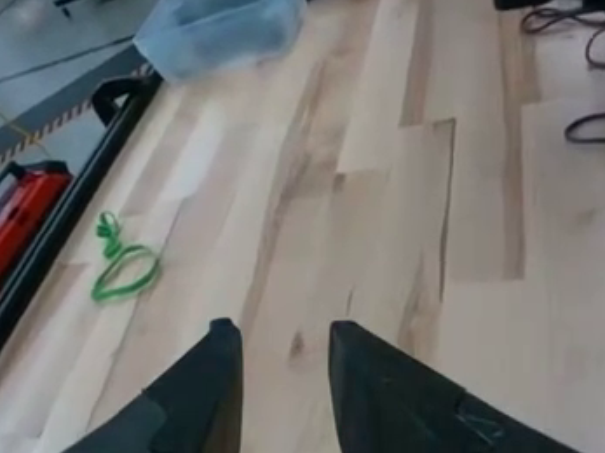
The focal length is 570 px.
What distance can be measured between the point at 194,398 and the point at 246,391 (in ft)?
0.912

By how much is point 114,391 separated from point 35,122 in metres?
3.104

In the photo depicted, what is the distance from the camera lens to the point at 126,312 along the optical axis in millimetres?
426

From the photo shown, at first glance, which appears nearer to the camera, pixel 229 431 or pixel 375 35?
pixel 229 431

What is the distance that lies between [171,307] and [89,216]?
18.9 cm

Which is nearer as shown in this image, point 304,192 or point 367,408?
point 367,408

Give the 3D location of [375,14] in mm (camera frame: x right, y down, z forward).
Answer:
(73, -217, 598)

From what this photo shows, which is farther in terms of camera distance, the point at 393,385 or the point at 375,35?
the point at 375,35

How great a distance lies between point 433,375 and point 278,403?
0.841 ft

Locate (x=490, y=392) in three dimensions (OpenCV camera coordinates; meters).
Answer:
(0.091, 0.082, 0.287)

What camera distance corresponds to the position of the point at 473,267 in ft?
1.123

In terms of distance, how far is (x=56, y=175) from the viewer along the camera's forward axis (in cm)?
172.4

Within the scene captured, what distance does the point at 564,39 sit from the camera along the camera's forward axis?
45.5 cm

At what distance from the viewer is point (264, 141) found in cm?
51.7

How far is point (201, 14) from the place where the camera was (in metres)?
0.716

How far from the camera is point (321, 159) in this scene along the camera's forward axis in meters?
0.467

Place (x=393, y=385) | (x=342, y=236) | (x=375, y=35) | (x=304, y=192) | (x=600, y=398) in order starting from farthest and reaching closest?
1. (x=375, y=35)
2. (x=304, y=192)
3. (x=342, y=236)
4. (x=600, y=398)
5. (x=393, y=385)

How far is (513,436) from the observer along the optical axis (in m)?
0.066

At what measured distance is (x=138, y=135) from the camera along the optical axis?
623mm

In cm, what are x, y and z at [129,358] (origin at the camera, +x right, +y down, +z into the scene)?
(-12.4, 9.4, 39.1)

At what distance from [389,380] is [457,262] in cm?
27.9

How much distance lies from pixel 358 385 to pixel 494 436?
0.085ft

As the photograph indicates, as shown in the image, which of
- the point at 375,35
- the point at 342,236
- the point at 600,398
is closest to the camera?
the point at 600,398
